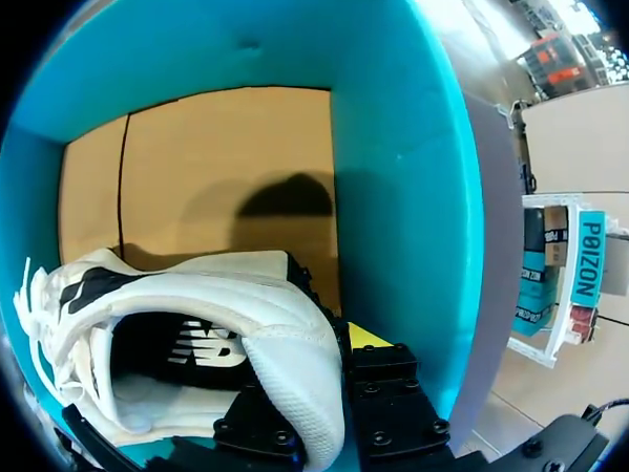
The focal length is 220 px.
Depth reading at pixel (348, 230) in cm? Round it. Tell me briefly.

The z-distance from the camera to pixel (348, 230) is 16 cm.

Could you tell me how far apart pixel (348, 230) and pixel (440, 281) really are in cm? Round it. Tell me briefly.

Between pixel (348, 230) and pixel (440, 281), the distance is 10 cm.

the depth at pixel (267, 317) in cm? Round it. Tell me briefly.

From the lens, pixel (267, 317) is about 7 cm away.

